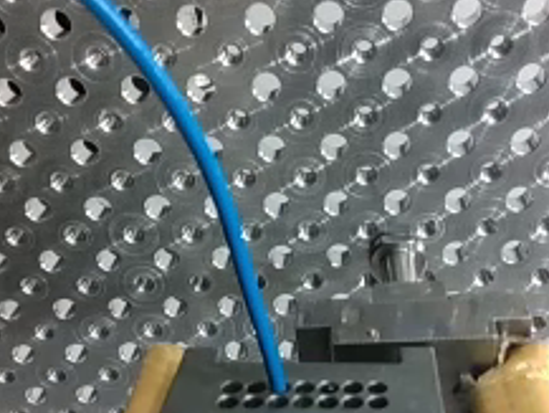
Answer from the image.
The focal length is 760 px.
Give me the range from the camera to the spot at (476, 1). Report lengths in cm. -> 21.9 cm, roughly.
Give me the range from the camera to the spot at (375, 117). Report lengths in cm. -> 23.8 cm, roughly.
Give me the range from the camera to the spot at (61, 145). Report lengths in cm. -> 25.3 cm, roughly.
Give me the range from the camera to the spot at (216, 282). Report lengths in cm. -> 27.1 cm, roughly.
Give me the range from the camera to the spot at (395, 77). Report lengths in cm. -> 23.1 cm, roughly.
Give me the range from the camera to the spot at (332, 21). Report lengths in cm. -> 22.6 cm, roughly.
